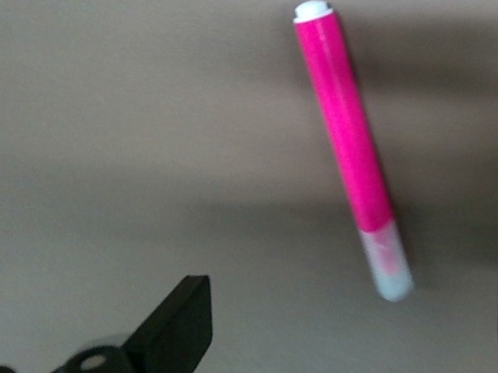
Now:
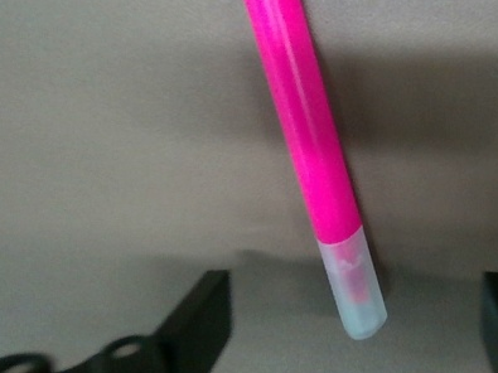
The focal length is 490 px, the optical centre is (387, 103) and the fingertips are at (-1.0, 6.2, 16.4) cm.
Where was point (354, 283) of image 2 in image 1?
[386, 260]
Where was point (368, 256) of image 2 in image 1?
[396, 232]
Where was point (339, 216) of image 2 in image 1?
[376, 209]
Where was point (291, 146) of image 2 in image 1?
[341, 162]
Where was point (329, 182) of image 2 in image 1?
[369, 184]
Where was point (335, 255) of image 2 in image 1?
[373, 239]
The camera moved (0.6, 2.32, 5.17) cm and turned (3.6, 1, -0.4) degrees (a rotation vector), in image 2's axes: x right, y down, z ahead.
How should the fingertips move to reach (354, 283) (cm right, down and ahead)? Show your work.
Match in image 1: (386, 260)
Lens distortion: small
Corrected for the turn = (386, 260) rotated by (-3.6, -1, 0.4) degrees = (376, 295)
Parallax in x = 376 - 354 = 22 px
Pixels from centre = 376 - 387 = -11 px
Depth = (focal length · move right - pixels from centre · move ahead) / parallax = (490 · 0.6 - (-11) · 5.17) / 22 = (294 - (-56.87)) / 22 = 350.87 / 22 = 15.9 cm
Right of the camera = (x - centre x) · depth / focal length = (354 - 387) · 15.9 / 490 = -1.1 cm
Down from the camera = (y - centre y) · depth / focal length = (283 - 103) · 15.9 / 490 = 5.8 cm
From the fingertips = (right, down, depth) - fingertips = (-1.1, 5.8, 15.9) - (-1.0, 6.2, 16.4) = (-0.1, -0.4, -0.5) cm
Would the fingertips close on that exact spot? yes
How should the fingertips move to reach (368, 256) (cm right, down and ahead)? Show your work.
Match in image 1: (396, 232)
Lens distortion: small
Corrected for the turn = (396, 232) rotated by (-3.6, -1, 0.4) degrees = (387, 266)
Parallax in x = 387 - 368 = 19 px
Pixels from centre = 387 - 387 = 0 px
Depth = (focal length · move right - pixels from centre · move ahead) / parallax = (490 · 0.6 - 0 · 5.17) / 19 = (294 - 0) / 19 = 294 / 19 = 15.5 cm
Right of the camera = (x - centre x) · depth / focal length = (368 - 387) · 15.5 / 490 = -0.6 cm
Down from the camera = (y - centre y) · depth / focal length = (256 - 103) · 15.5 / 490 = 4.8 cm
From the fingertips = (right, down, depth) - fingertips = (-0.6, 4.8, 15.5) - (-1.0, 6.2, 16.4) = (0.4, -1.4, -0.9) cm
Would the fingertips close on that exact spot? maybe
